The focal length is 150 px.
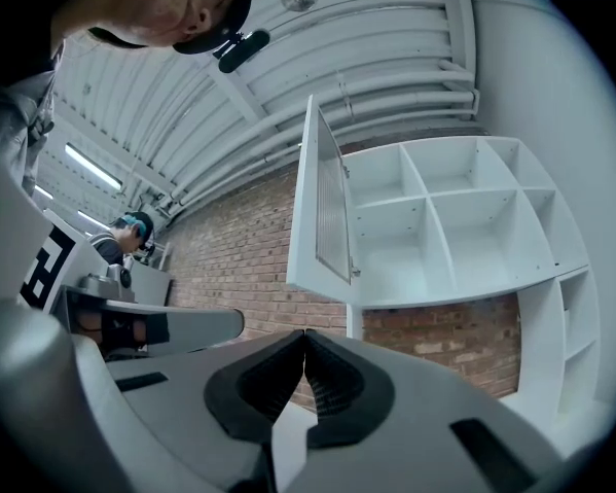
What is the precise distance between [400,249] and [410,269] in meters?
0.096

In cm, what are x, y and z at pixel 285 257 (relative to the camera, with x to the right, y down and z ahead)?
(-14.2, 7.1, 95.9)

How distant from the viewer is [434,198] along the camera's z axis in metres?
0.425

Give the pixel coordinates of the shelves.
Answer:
(461, 222)

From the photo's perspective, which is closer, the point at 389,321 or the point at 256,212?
the point at 389,321

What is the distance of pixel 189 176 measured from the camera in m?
1.451

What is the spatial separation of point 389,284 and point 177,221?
3.321m

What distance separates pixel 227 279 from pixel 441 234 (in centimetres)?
128.2

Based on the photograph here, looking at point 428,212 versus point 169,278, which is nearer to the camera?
point 428,212

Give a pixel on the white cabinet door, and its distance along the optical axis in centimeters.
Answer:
(322, 207), 28.4 centimeters

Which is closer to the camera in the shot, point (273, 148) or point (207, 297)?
point (207, 297)

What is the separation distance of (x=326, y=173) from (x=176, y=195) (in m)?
2.311

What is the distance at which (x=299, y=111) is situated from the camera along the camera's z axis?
941 millimetres

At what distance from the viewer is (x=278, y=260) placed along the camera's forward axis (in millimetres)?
972

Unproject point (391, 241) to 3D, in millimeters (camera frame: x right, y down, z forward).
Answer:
(376, -25, 652)

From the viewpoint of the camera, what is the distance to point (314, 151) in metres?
0.301

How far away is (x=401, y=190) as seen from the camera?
0.722 meters

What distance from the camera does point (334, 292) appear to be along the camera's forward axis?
272 millimetres

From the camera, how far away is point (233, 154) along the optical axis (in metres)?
1.607
